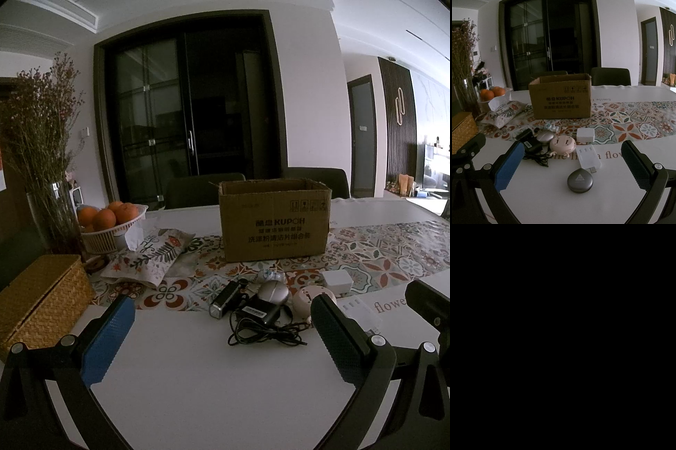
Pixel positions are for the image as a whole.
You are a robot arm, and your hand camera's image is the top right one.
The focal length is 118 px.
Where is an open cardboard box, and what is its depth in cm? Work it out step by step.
Position in the image: (562, 98)
Edges: (530, 97), (591, 95)
Span in pixels = sqrt((591 - 530)**2 + (97 - 95)**2) = 61 px
Actual span ~ 22.5 cm
Distance from the camera = focal length * actual span / span in pixels = 118 * 22.5 / 61 = 43.5 cm
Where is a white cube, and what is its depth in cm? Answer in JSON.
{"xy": [586, 135], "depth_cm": 33.7}
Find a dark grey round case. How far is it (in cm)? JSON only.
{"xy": [580, 180], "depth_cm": 20.2}
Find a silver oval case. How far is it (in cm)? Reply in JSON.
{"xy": [544, 137], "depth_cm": 33.4}
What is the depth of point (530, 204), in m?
0.172
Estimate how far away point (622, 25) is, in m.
1.225
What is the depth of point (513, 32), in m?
1.451
